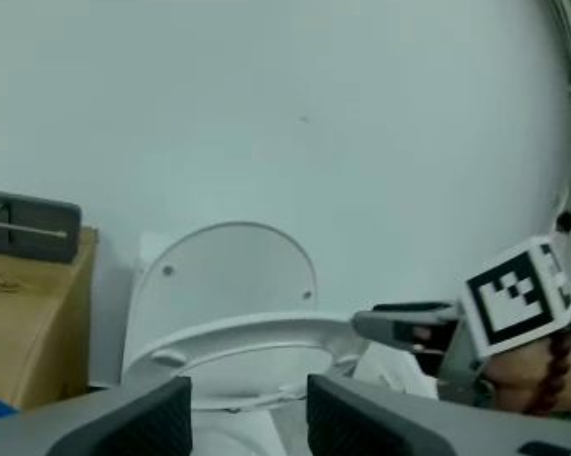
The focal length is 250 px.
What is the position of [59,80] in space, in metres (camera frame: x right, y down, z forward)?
(-0.430, -0.312, 0.359)

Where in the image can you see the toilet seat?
(249,335)

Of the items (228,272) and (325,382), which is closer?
(325,382)

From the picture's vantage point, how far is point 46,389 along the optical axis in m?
0.21

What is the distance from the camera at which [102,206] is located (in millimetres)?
485

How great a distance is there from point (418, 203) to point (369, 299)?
409 mm

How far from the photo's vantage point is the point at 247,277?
0.44m

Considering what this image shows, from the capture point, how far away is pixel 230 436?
0.43m

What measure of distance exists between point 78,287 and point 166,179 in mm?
295

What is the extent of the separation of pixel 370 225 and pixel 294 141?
388mm

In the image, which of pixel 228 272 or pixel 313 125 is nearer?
pixel 228 272

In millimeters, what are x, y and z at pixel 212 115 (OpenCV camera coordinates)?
(-154, -249, 525)

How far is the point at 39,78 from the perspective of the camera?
13.25 inches

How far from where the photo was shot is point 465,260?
1243mm

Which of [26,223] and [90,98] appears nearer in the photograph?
[26,223]

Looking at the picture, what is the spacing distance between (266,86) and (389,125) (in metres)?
0.39

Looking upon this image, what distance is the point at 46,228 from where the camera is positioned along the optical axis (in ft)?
1.13

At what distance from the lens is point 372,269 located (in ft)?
3.01
